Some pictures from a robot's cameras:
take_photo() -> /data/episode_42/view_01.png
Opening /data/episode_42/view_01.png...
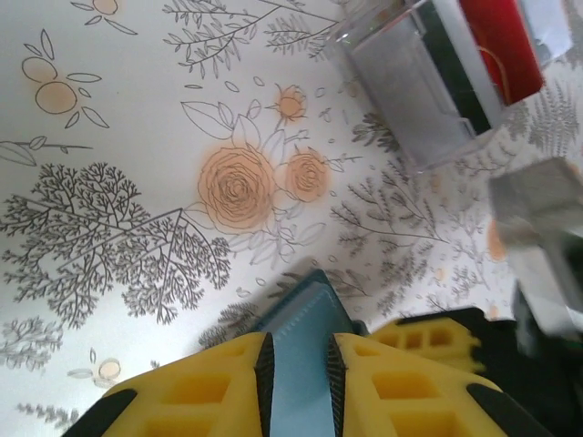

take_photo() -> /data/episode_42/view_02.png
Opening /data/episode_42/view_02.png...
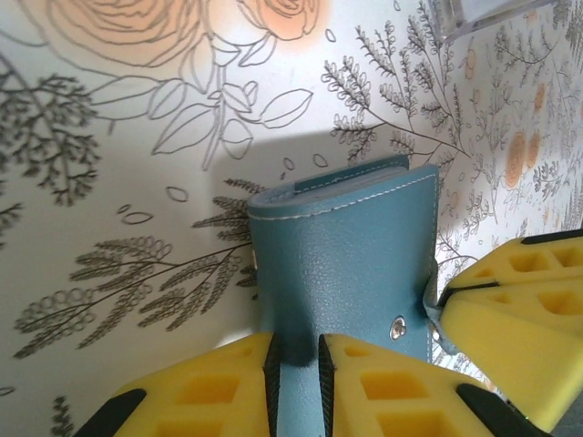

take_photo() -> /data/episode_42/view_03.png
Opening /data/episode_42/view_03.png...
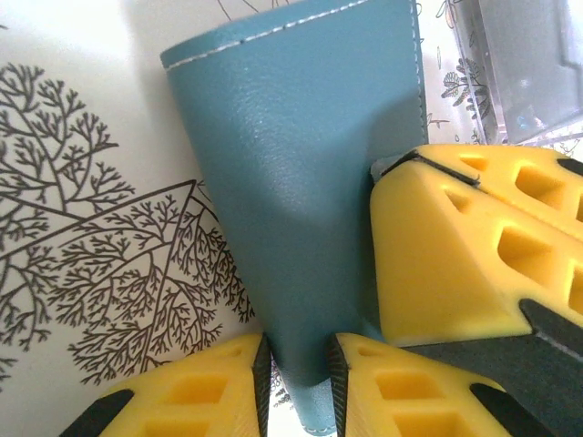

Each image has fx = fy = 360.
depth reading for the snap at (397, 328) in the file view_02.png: 11.4 cm
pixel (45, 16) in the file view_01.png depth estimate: 12.4 cm
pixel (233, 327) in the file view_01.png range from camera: 16.5 cm
